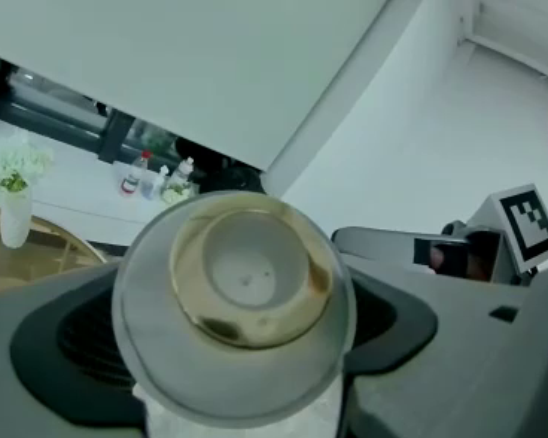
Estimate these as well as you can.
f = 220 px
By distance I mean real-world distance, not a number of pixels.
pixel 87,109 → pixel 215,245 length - 1267mm.
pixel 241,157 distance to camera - 1236mm.
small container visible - Yes.
